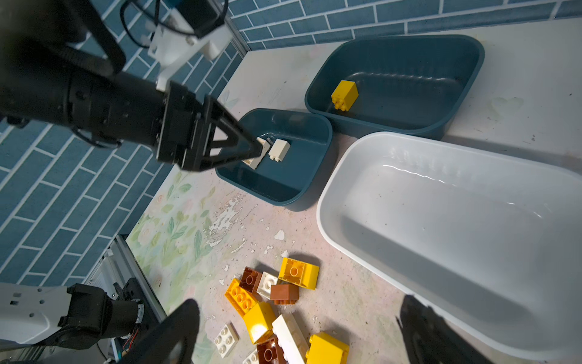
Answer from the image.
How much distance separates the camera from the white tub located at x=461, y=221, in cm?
25.5 centimetres
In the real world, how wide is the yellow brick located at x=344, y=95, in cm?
4.4 centimetres
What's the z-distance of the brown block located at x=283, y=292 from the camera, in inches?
11.6 inches
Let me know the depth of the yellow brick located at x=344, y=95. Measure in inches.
15.0 inches
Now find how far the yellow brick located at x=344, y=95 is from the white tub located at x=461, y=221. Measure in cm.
26.3 centimetres
